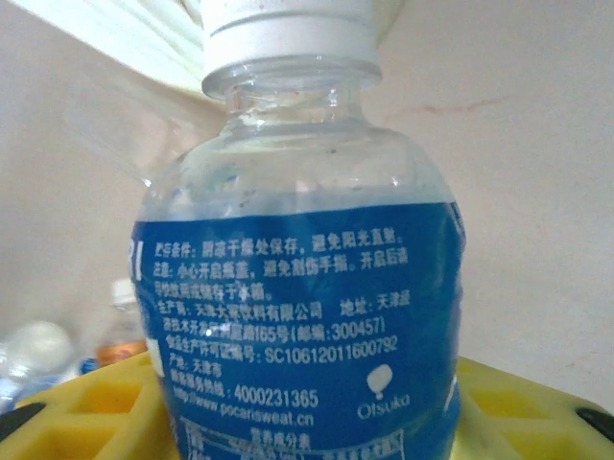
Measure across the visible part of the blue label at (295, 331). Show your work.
Actual size ≈ 4.8 cm
Opposite edges: (147, 331), (457, 331)
Size in pixels = 457 - 147 = 310 px
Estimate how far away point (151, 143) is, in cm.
24.8
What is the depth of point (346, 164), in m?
0.060
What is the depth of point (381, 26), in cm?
23.5
